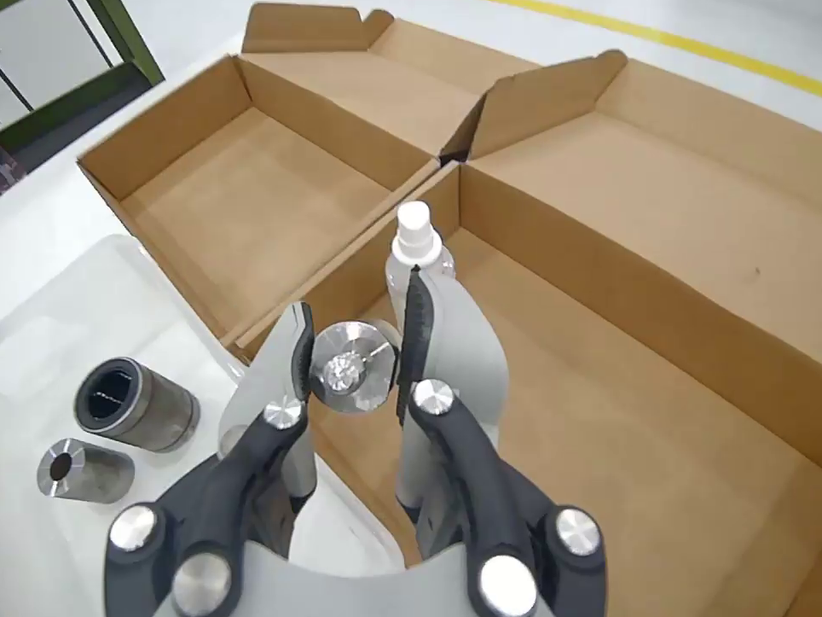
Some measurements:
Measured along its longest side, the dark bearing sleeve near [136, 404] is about 3 in.
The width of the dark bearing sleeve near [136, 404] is 2 in.
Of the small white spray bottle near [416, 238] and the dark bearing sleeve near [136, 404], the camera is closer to the small white spray bottle.
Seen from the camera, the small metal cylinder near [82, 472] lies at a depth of 10 in.
